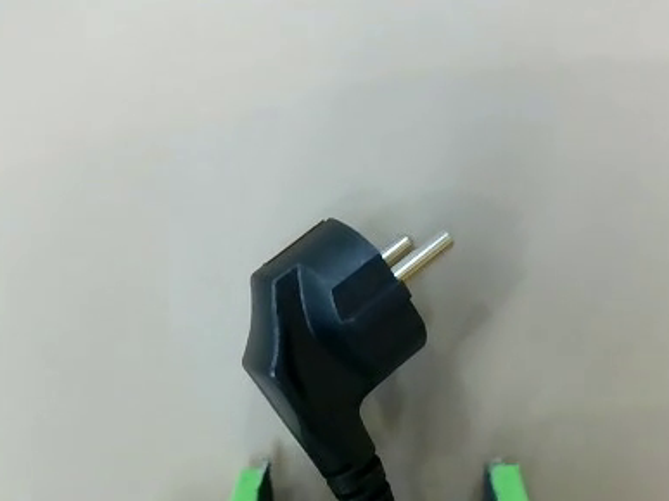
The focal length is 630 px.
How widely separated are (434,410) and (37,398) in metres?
0.114

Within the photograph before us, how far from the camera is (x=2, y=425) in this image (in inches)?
6.56

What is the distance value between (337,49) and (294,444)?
10.5 cm

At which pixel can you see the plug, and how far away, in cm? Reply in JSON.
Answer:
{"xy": [329, 315], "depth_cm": 12.3}

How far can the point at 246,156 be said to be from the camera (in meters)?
0.163

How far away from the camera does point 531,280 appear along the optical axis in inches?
6.00

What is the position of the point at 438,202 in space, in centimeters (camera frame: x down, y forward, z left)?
(-1.2, 15.7, -2.6)

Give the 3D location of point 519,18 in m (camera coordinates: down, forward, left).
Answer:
(-0.064, 0.158, -0.049)

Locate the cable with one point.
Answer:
[362,481]

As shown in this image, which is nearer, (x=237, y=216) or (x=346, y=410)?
(x=346, y=410)

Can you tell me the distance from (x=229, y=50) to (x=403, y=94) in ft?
0.162

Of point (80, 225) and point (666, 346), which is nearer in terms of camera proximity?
point (666, 346)

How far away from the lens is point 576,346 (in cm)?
15.0

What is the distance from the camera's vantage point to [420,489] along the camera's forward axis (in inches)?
5.97

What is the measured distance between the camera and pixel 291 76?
16.3cm

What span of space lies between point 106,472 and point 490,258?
12.1 centimetres

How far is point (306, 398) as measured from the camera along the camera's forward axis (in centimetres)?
12.5

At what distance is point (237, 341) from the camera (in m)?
0.160
